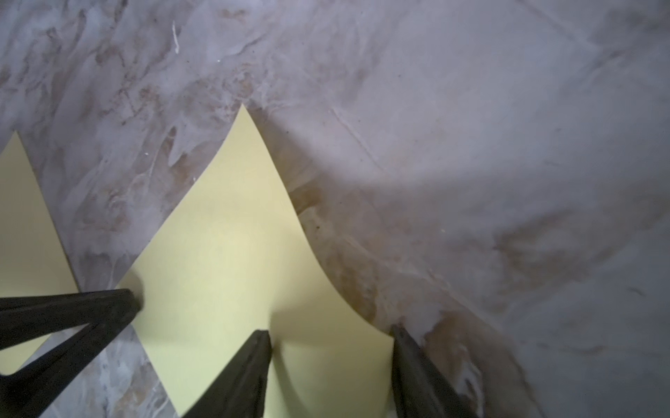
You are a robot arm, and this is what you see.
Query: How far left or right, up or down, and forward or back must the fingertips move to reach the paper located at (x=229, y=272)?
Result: Left 5.3cm, up 0.6cm, forward 3.2cm
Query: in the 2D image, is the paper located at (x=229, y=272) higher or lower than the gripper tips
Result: Higher
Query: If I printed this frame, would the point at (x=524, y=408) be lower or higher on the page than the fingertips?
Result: Lower
